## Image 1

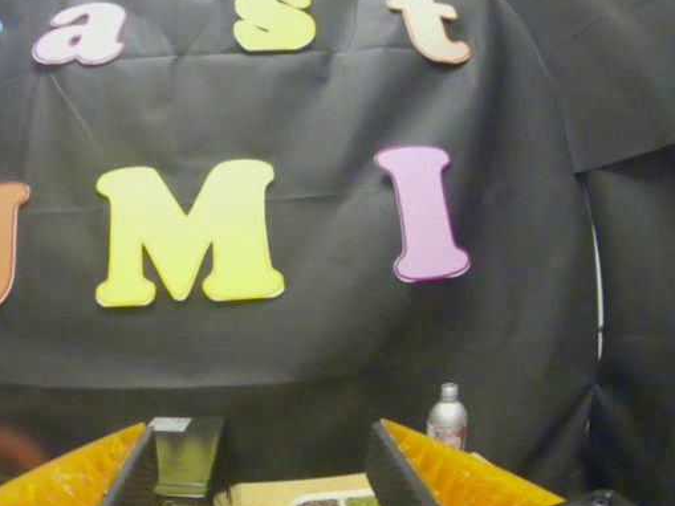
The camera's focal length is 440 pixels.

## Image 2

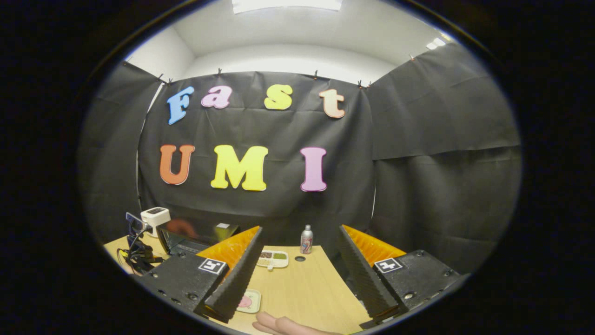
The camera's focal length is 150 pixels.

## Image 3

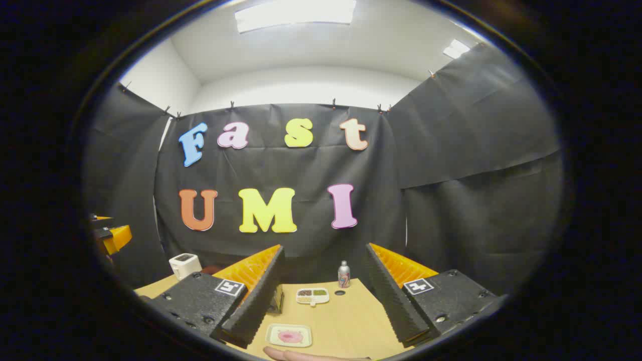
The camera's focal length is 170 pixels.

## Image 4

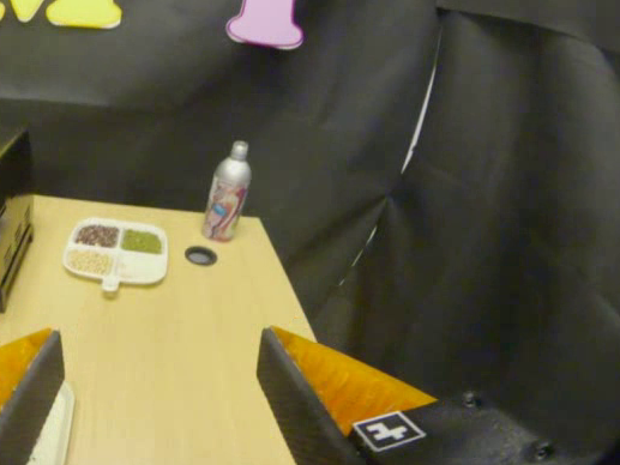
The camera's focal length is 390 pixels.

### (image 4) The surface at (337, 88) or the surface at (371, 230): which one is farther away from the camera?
Of the surface at (337, 88) and the surface at (371, 230), the more remote from the camera is the surface at (371, 230).

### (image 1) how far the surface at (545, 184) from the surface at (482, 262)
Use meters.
A string stretched from the surface at (545, 184) to the surface at (482, 262) would measure 0.287 metres.

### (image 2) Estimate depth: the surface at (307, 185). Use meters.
The depth at the surface at (307, 185) is 0.913 metres.

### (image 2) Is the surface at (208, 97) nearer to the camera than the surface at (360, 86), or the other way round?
Depth-wise, of the surface at (360, 86) and the surface at (208, 97), the nearer is the surface at (208, 97).

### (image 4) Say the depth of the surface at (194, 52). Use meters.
The surface at (194, 52) lies at roughly 0.644 metres from the camera.

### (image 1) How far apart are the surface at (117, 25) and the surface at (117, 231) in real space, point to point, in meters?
As the crow flies, the surface at (117, 25) to the surface at (117, 231) is 0.569 metres.

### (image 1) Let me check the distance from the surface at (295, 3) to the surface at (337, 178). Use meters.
A straight line from the surface at (295, 3) to the surface at (337, 178) would be 0.532 metres long.

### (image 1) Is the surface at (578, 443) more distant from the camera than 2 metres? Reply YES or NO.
NO

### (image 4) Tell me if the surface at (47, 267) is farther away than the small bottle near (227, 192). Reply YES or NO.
NO

